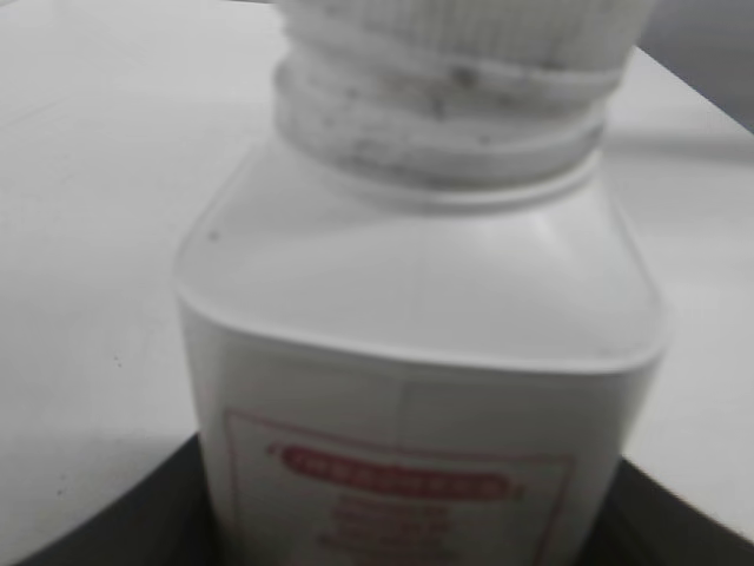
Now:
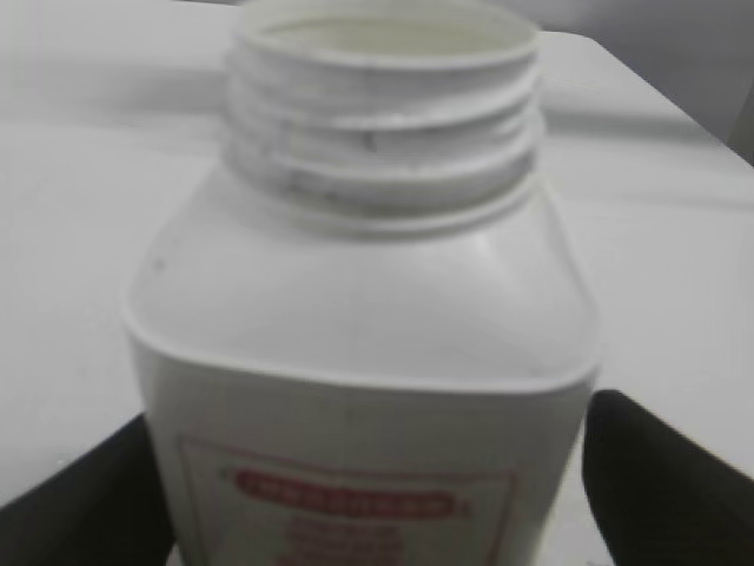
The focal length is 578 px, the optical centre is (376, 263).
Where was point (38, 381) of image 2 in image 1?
[61, 359]
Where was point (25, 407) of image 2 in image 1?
[48, 384]
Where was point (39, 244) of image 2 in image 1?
[61, 226]
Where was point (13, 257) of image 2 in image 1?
[36, 238]
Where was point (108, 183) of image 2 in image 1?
[129, 167]
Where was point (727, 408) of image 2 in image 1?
out of view
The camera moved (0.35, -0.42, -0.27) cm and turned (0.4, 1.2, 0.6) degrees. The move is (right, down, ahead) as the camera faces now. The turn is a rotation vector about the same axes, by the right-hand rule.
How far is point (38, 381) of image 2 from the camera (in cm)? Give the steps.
In image 1: (61, 359)
Lens distortion: small
Corrected for the turn = (61, 359) rotated by (-0.4, -1.2, -0.6) degrees = (46, 368)
Parallax in y = 368 - 381 = -13 px
Pixels from centre = 368 - 263 = 105 px
Depth = (focal length * move down - pixels from centre * move ahead) / parallax = (578 * (-0.42) - 105 * (-0.27)) / (-13) = (-242.76 - (-28.35)) / (-13) = -214.41 / (-13) = 16.5 cm
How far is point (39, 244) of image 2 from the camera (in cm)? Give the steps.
In image 1: (61, 226)
Lens distortion: small
Corrected for the turn = (61, 226) rotated by (-0.4, -1.2, -0.6) degrees = (45, 233)
Parallax in y = 233 - 244 = -11 px
Pixels from centre = 233 - 263 = -30 px
Depth = (focal length * move down - pixels from centre * move ahead) / parallax = (578 * (-0.42) - (-30) * (-0.27)) / (-11) = (-242.76 - 8.1) / (-11) = -250.86 / (-11) = 22.8 cm
